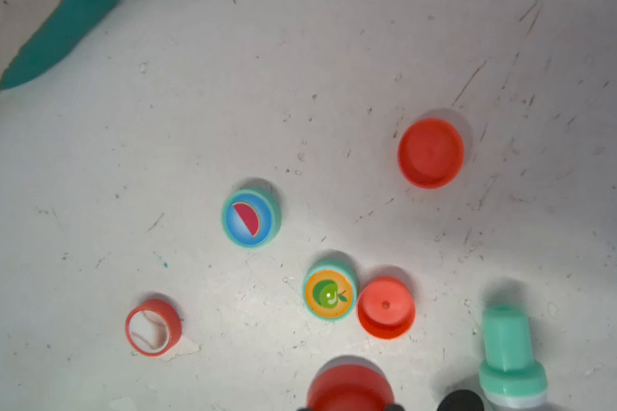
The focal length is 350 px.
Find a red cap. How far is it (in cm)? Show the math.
Position in the image: (431, 149)
Edges: (398, 153), (464, 153)
Size in the image = 464 − 398 = 66 px
Physical size ≈ 2.7 cm
Depth = focal length × physical size ÷ size in the image = 350 × 2.7 ÷ 66 = 14.3 cm
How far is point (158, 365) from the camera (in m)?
0.189
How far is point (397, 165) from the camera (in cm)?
15.3
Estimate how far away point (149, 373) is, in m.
0.191
